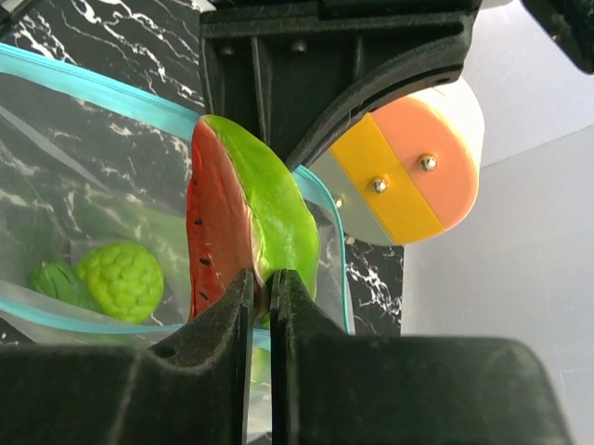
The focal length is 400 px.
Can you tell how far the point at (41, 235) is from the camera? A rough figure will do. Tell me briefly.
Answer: It's about 36 cm away.
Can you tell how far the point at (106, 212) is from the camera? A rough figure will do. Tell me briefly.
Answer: It's about 41 cm away.
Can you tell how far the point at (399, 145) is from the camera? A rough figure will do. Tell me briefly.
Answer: It's about 51 cm away.
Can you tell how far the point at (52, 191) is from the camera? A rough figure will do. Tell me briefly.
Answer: It's about 38 cm away.
